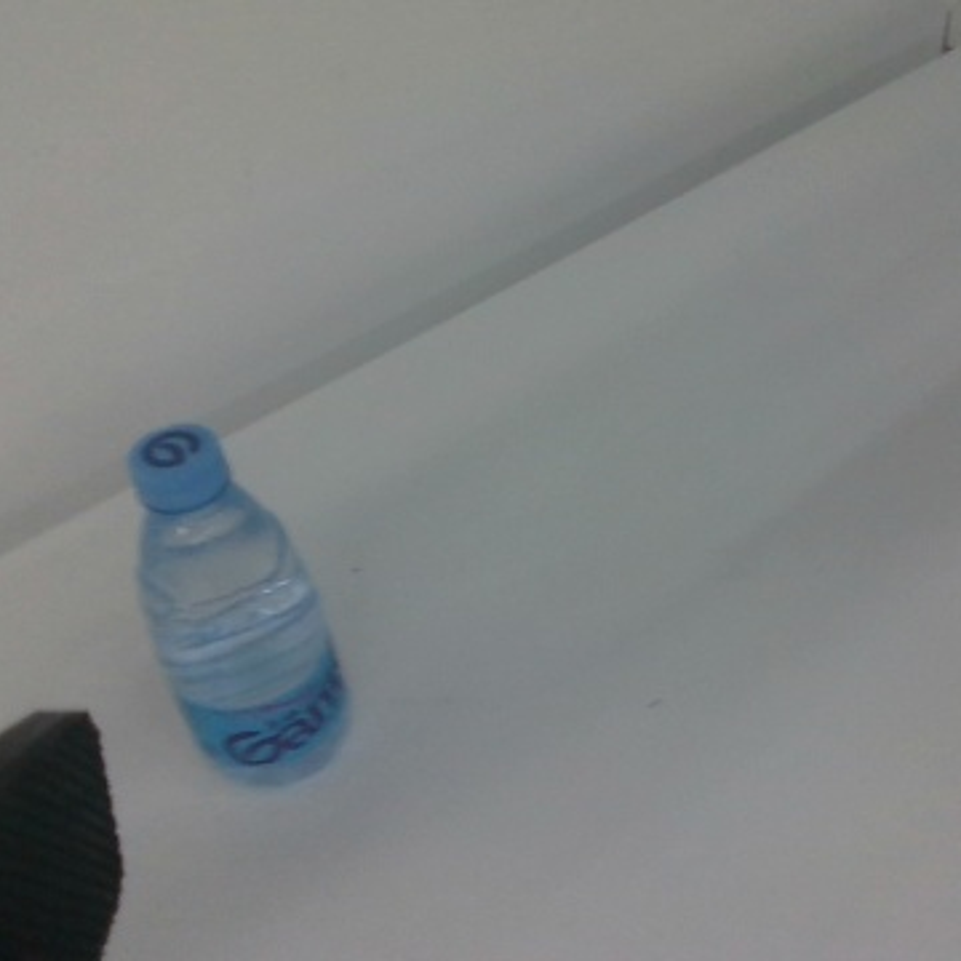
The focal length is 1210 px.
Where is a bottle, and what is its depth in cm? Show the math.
Position in the image: (233, 615)
Endpoints: (150, 633), (308, 576)
Apparent size = sqrt((308 - 150)^2 + (633 - 576)^2) = 168 px
Physical size: about 5.9 cm
Distance from the camera = focal length * physical size / apparent size = 1210 * 5.9 / 168 = 42.5 cm
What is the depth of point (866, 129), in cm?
83.4
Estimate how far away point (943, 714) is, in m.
0.496
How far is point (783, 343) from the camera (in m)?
0.677
